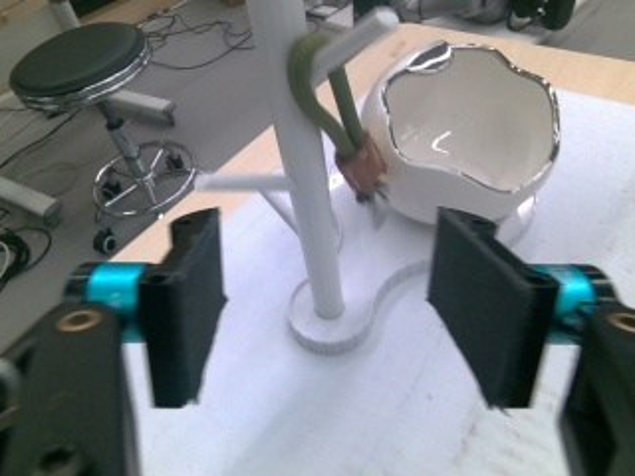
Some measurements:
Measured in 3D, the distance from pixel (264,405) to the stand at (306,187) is 148mm.
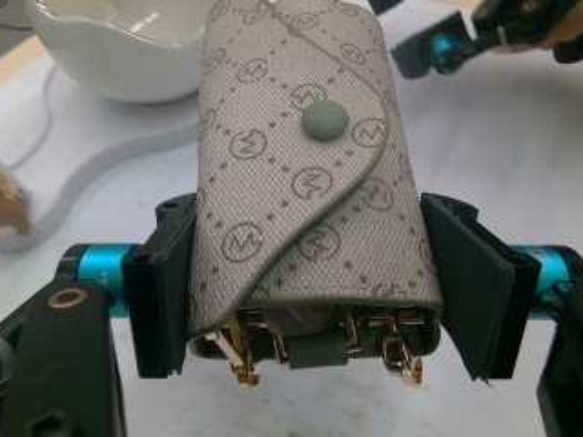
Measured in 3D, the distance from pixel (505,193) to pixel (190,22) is 243mm.
